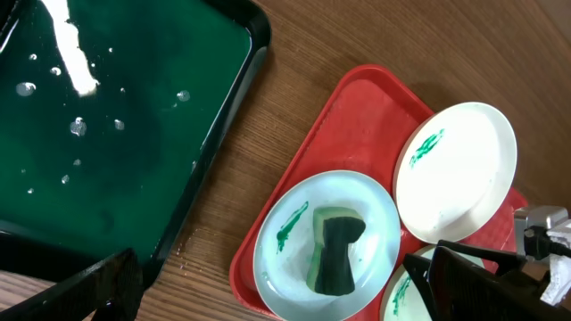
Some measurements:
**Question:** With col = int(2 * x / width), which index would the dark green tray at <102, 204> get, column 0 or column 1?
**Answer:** Column 0.

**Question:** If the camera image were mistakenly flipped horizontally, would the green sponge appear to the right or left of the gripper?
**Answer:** Left.

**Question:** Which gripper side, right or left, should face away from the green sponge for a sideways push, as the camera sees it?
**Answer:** Left.

